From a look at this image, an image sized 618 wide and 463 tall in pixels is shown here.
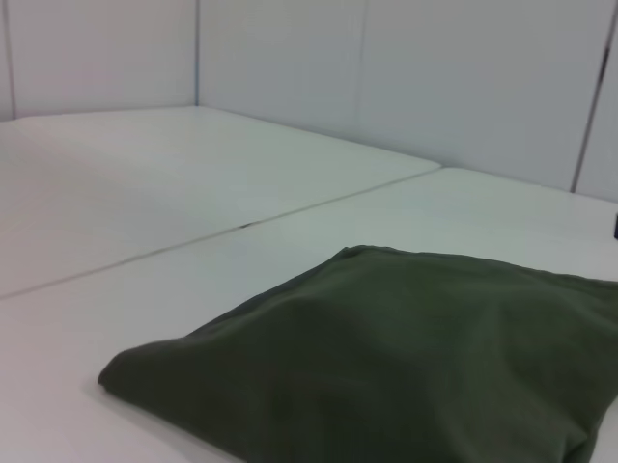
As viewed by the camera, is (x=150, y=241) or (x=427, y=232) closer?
(x=150, y=241)

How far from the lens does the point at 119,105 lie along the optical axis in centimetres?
108.0

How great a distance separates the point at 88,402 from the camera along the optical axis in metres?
0.31

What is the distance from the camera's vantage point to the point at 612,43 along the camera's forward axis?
767mm

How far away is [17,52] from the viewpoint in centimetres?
92.2

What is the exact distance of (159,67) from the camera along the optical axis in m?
1.12

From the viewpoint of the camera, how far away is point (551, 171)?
85.0cm

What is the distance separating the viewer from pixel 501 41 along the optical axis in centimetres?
85.1

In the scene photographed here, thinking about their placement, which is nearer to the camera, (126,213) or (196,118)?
(126,213)

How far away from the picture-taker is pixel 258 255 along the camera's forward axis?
1.669ft

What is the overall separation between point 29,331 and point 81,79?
753 mm

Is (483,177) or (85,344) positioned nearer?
(85,344)

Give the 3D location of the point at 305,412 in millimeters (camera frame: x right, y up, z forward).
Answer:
(2, -86, 287)

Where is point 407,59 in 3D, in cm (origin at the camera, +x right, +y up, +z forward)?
(16.8, 28.1, 94.0)

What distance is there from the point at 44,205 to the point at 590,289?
500 millimetres

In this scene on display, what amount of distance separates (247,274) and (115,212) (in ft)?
0.60

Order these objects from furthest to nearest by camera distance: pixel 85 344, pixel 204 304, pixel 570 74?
pixel 570 74 > pixel 204 304 > pixel 85 344

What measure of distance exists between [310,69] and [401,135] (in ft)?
0.69

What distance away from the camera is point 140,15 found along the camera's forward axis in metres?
1.06

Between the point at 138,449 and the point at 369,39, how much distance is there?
83.0cm

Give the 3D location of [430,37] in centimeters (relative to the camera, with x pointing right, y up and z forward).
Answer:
(19.6, 30.5, 90.9)

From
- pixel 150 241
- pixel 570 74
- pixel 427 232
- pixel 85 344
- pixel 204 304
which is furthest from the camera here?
pixel 570 74

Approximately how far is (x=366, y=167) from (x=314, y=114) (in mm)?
246
